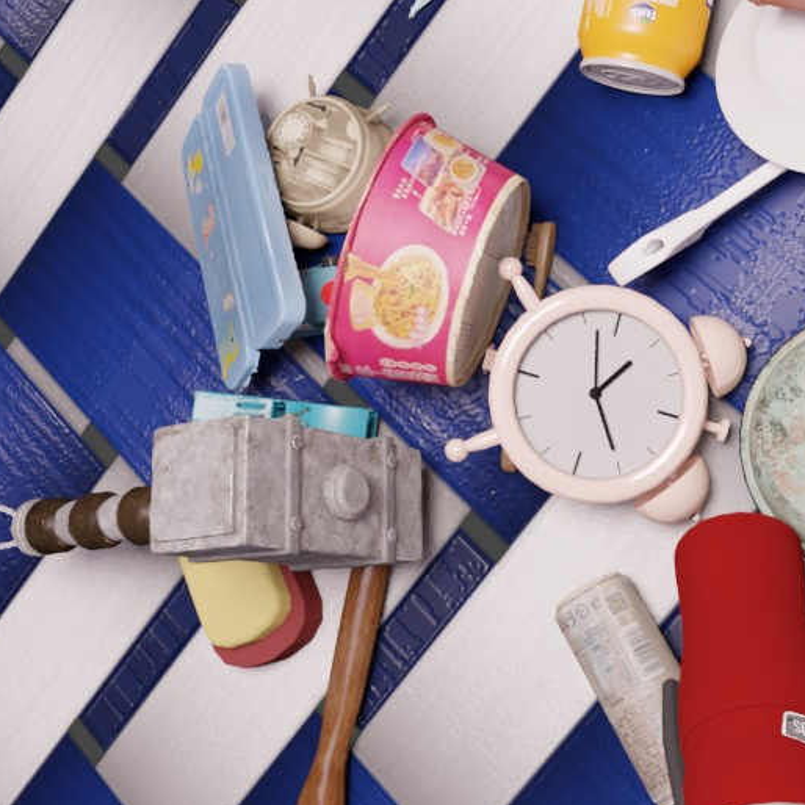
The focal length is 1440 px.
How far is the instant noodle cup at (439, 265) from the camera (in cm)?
90.2
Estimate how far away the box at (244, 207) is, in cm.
100.5
